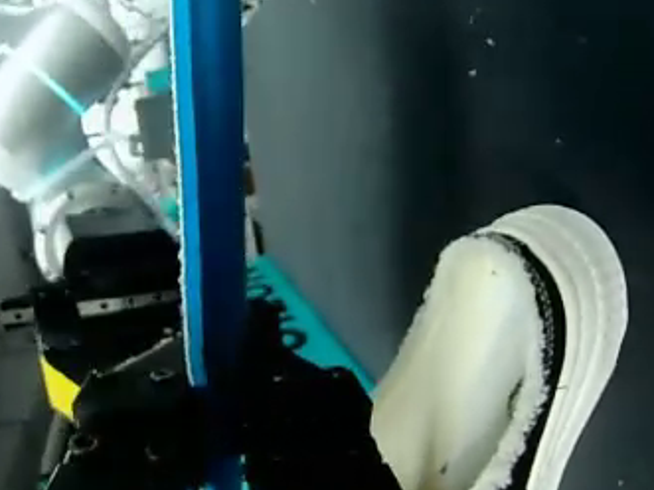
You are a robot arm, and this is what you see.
How far does the surface at (411, 12) lie from the point of view of this shot?

Its depth is about 195 millimeters.

How far does the insole @ (208, 135) lie from the point of view of this shot?

Its depth is about 72 millimeters.

How far does the surface at (528, 305) lie from the point of view of this shot?

Its depth is about 119 millimeters.

How far does the surface at (348, 4) lie from the point of view of this shot?

Its depth is about 250 millimeters.

How far does the surface at (93, 244) lie from the point of view of this shot?

Its depth is about 200 millimeters.

How far does the surface at (188, 26) lie from the point of view of this shot?

Its depth is about 64 millimeters.

